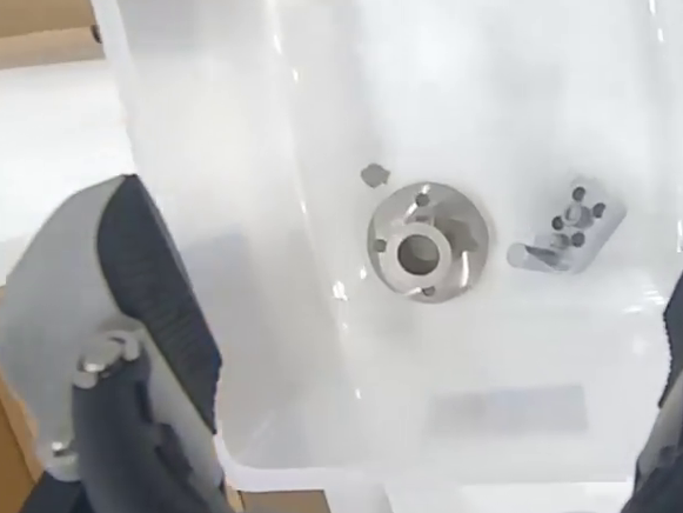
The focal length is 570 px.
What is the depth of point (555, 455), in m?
0.267
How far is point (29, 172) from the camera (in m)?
0.293
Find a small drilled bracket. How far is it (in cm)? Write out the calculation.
Location: (568, 239)
Opposite edges: (535, 270), (609, 195)
Size in the image = sqrt((609 - 535)**2 + (270 - 195)**2) = 105 px
Actual size ~ 4.5 cm
Distance = focal length * actual size / size in the image = 570 * 4.5 / 105 = 24.4 cm
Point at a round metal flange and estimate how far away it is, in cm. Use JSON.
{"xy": [424, 257], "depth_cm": 25.1}
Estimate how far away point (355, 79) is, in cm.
25.0
